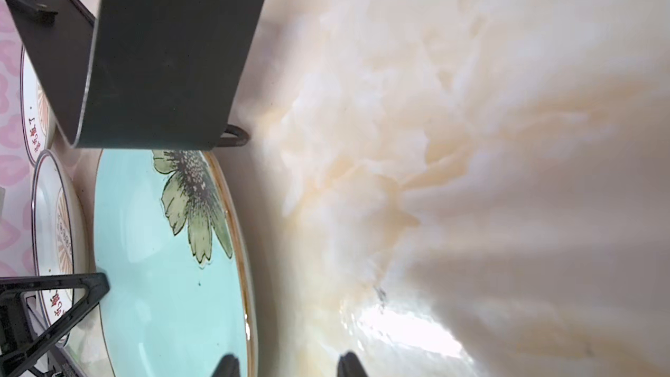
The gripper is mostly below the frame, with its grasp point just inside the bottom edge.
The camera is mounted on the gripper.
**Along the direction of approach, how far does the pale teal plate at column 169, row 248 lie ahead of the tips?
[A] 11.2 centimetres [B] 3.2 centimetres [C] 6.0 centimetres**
A

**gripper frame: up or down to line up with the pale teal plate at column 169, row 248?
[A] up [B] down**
B

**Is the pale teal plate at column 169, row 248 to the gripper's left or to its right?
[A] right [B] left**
B

